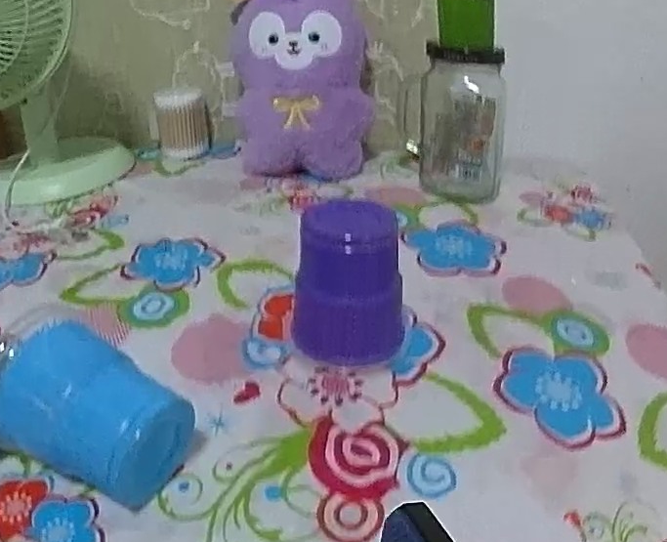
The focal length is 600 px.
Relative to the camera, the point at (354, 238) sits at a depth of 0.305 m.
Relative to the camera, the point at (522, 187) sits at a depth of 0.596 m.
Relative to the camera, the point at (165, 189) sits at a depth of 0.572 m.
